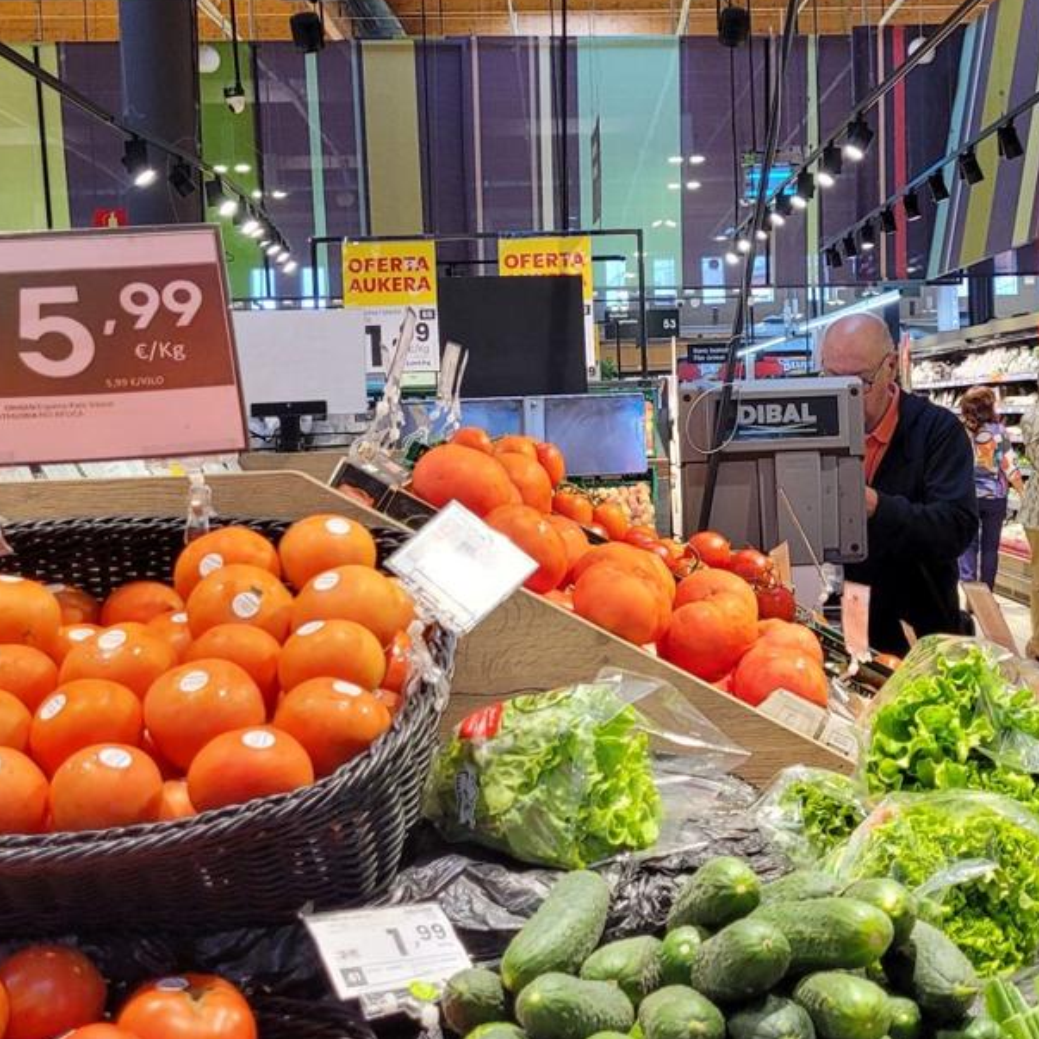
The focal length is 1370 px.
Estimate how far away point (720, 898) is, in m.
1.248
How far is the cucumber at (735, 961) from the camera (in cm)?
112.8
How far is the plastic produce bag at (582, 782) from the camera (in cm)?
167.8
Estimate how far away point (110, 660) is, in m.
1.557
